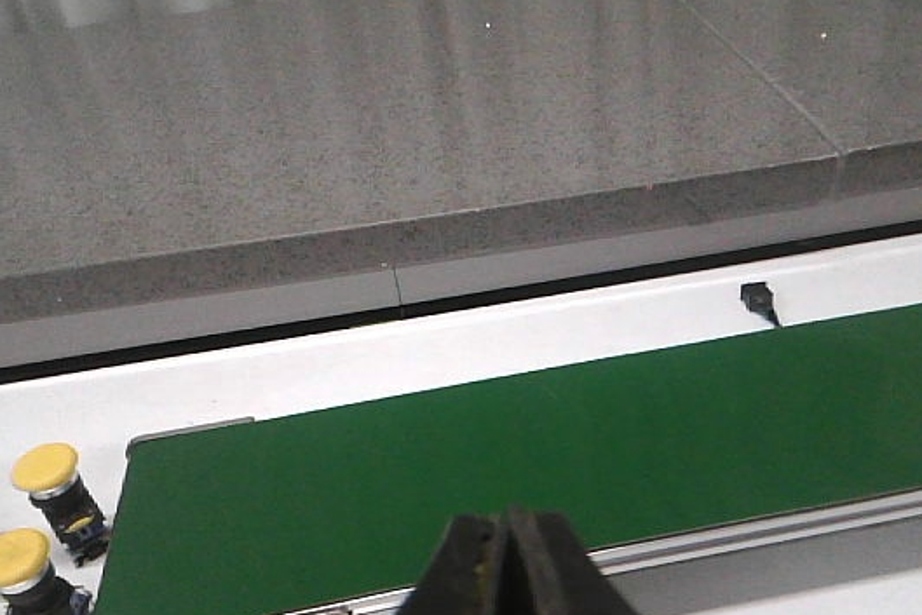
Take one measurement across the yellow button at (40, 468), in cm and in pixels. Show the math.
Real size: about 3.7 cm
Opposite edges: (13, 474), (77, 461)
Size in pixels = sqrt((77 - 13)^2 + (474 - 461)^2) = 65 px
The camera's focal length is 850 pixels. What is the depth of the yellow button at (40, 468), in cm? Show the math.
Distance from the camera = focal length * real size / size in pixels = 850 * 3.7 / 65 = 48.4 cm
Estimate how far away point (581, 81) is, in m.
0.844
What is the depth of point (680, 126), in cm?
74.9
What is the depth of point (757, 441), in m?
0.489
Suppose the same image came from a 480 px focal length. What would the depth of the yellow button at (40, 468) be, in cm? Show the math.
Distance from the camera = focal length * real size / size in pixels = 480 * 3.7 / 65 = 27.3 cm
